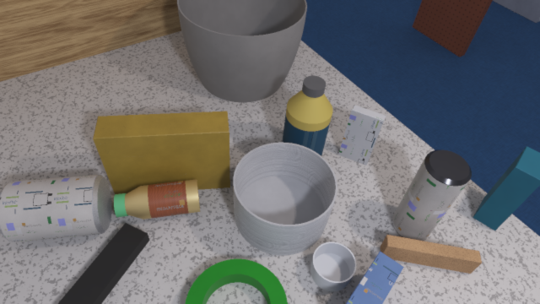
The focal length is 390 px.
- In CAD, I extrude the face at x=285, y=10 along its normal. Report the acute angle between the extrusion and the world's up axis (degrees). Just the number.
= 85
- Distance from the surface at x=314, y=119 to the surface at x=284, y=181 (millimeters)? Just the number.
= 109
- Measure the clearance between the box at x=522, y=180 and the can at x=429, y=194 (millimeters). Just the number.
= 70
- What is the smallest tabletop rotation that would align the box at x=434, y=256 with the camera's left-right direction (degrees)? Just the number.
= 9
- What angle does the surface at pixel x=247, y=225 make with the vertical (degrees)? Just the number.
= 1
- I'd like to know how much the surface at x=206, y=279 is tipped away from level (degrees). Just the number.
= 0
